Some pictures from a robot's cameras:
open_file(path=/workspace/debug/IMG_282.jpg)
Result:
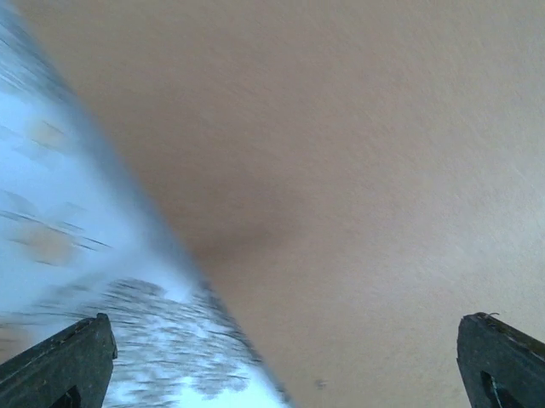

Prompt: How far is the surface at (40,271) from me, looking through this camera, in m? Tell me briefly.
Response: It's roughly 0.130 m from the lens.

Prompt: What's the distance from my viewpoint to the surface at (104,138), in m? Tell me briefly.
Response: The surface at (104,138) sits about 0.148 m away.

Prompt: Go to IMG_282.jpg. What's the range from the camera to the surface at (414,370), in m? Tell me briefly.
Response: 0.199 m from the camera.

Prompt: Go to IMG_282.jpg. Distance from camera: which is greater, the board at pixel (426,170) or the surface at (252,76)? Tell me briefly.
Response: It would be the board at pixel (426,170).

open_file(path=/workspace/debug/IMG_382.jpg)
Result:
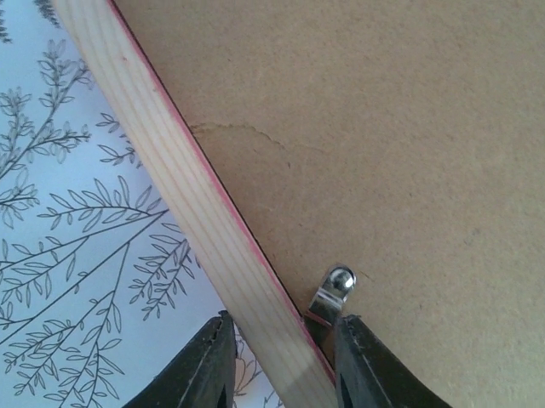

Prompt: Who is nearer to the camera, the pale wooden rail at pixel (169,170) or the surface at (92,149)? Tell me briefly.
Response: Closer: the pale wooden rail at pixel (169,170)

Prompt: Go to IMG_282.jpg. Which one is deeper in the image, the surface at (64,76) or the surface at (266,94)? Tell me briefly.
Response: That's the surface at (266,94).

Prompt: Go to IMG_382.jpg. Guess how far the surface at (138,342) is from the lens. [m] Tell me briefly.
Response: 0.117 m.

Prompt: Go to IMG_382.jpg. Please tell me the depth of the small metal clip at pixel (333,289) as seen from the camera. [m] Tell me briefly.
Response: About 0.110 m from the camera.

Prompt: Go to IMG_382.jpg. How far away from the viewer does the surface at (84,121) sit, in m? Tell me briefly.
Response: I'd estimate 0.120 m.

